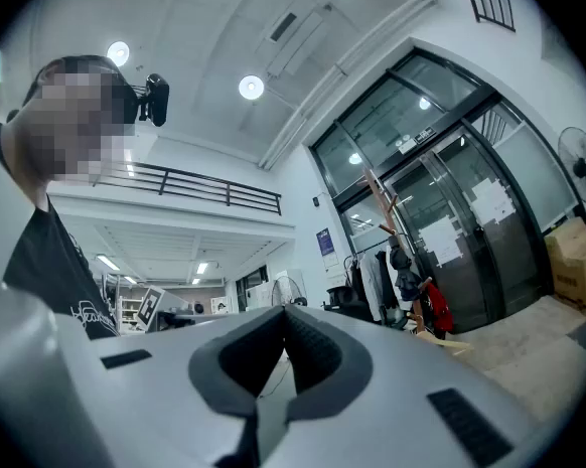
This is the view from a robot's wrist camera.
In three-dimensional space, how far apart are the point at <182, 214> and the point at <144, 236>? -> 1.12 metres
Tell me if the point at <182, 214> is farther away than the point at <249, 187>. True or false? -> false
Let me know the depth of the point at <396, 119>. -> 2.01 metres
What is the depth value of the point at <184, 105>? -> 2.25 metres
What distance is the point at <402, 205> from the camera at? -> 1.95 metres
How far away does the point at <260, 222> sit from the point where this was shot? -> 2.90 metres
